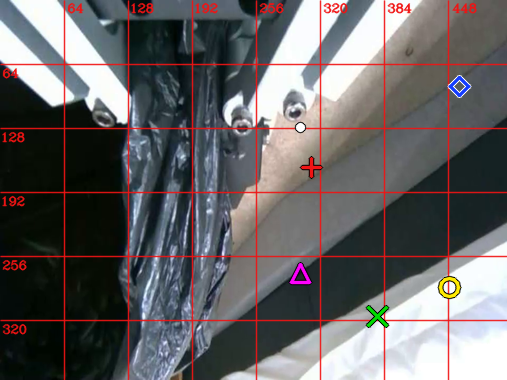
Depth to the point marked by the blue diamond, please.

Around 55.1cm.

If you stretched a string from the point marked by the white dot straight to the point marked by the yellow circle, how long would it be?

Around 35.7cm.

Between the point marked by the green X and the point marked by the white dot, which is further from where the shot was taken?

The point marked by the white dot.

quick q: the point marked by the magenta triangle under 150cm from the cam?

Yes.

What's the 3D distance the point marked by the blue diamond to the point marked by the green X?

Around 41.7cm.

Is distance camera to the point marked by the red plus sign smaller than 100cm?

Yes.

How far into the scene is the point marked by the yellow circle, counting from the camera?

Around 37.2cm.

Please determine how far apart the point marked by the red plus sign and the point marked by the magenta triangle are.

Around 21.4cm.

